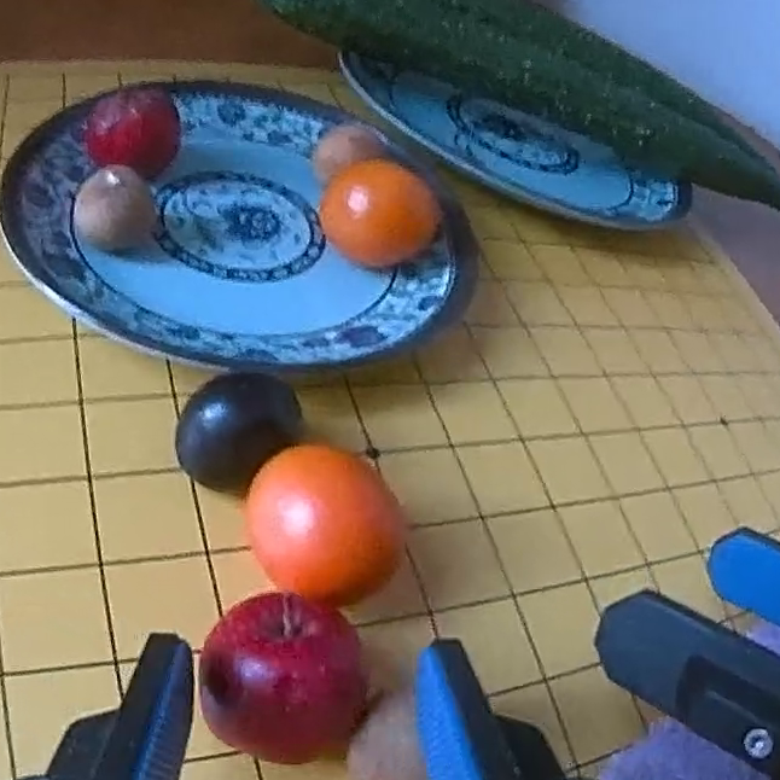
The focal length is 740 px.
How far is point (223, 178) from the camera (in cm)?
23.6
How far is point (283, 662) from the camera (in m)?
0.121
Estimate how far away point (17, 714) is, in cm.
13.1
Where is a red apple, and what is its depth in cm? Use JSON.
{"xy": [279, 675], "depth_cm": 12.0}
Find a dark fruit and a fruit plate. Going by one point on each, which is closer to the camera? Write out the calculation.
Dark fruit: pixel (239, 419), depth ≈ 15.5 cm
Fruit plate: pixel (239, 283), depth ≈ 20.7 cm
Comparison: 15.5 < 20.7
Closer to the camera: dark fruit
